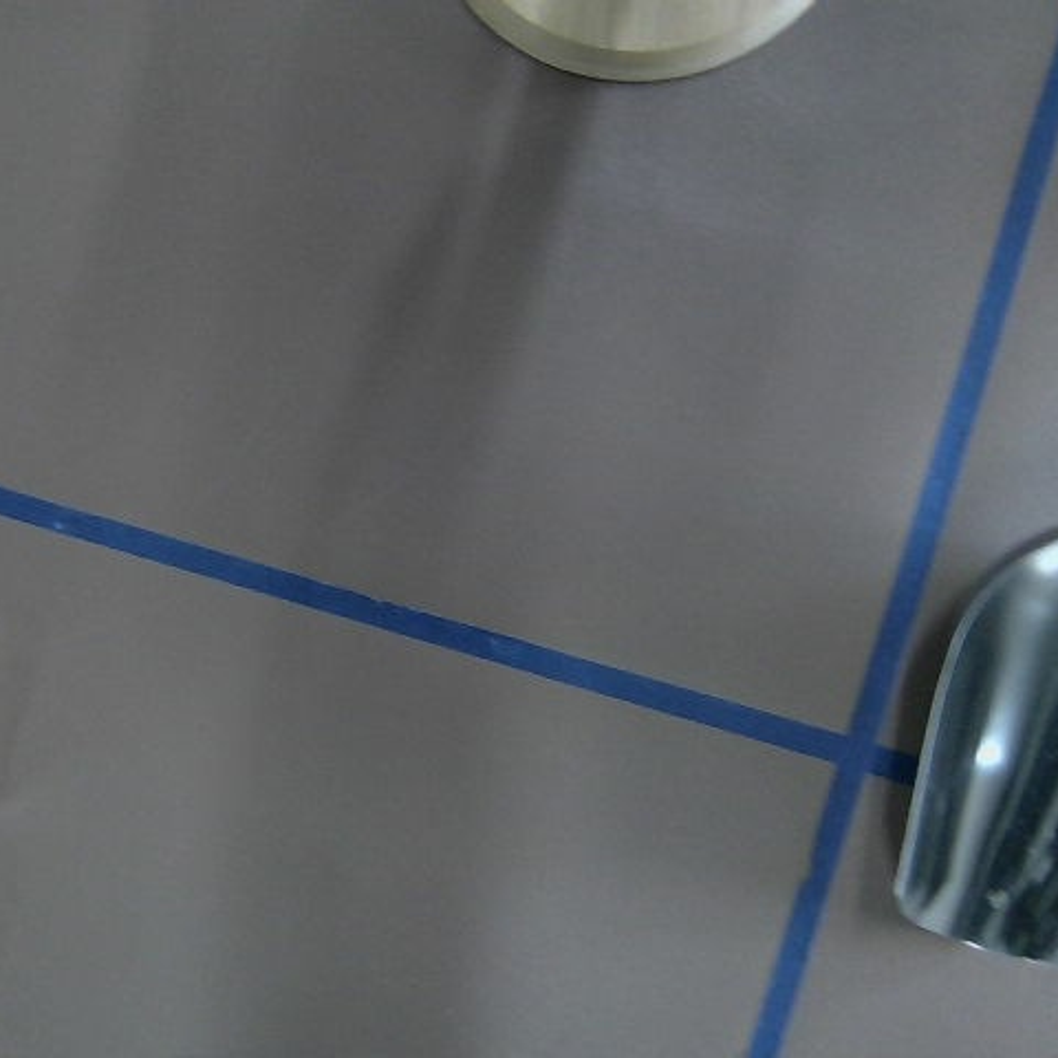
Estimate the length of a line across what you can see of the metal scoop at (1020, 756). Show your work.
Physical span: about 12.7 cm
Edges: (1020, 558), (1020, 955)
Apparent span = 955 - 558 = 397 px
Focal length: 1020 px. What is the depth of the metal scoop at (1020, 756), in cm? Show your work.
Distance = focal length * physical span / apparent span = 1020 * 12.7 / 397 = 32.6 cm
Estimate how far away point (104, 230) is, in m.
0.370
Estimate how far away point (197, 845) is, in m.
0.360
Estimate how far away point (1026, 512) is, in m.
0.340
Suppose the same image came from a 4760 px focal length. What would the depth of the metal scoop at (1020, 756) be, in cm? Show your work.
Distance = focal length * physical span / apparent span = 4760 * 12.7 / 397 = 152.3 cm
